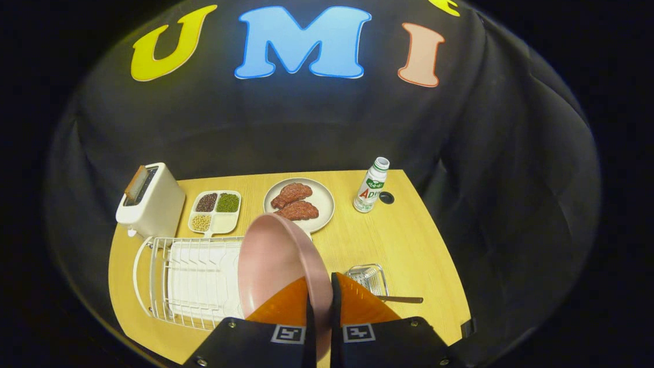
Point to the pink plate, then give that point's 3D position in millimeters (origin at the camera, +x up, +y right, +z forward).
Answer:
(273, 262), at (-106, -64, 202)

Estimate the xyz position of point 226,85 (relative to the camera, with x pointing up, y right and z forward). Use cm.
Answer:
(31.7, -26.9, 39.8)

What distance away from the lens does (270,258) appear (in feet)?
0.673

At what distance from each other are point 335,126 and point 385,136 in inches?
7.55

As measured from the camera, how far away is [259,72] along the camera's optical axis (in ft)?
1.309

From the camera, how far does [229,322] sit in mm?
56

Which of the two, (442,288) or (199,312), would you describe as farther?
(442,288)

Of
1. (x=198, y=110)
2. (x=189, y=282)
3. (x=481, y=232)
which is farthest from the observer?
(x=481, y=232)

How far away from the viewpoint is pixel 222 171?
0.610 m

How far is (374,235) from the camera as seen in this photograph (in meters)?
0.497

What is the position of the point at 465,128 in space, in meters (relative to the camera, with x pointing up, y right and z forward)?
(0.283, 0.577, 0.613)

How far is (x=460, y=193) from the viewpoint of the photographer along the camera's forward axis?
716mm

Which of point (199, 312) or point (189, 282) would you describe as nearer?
point (199, 312)

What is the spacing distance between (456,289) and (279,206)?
586mm

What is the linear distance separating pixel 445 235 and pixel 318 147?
77.5 centimetres

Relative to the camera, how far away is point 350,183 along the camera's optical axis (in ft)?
2.127

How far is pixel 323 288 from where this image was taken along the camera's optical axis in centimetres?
9.9

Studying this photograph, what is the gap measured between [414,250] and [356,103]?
52.0cm
